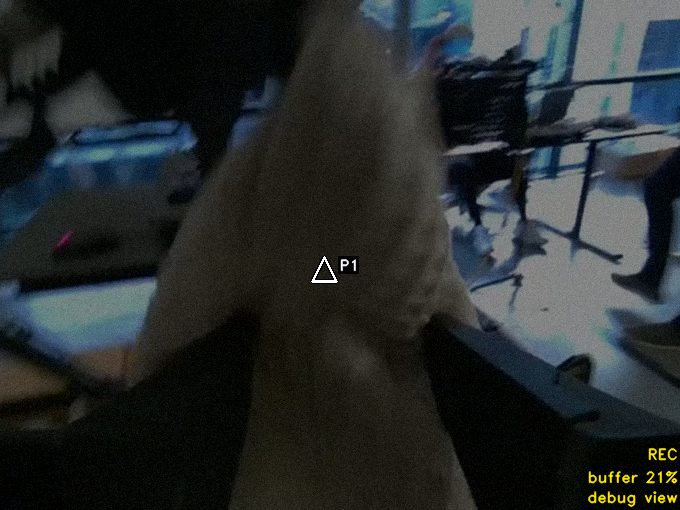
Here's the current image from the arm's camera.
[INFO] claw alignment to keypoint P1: Left by 0.7 centimetres; up by 2.0 centimetres.
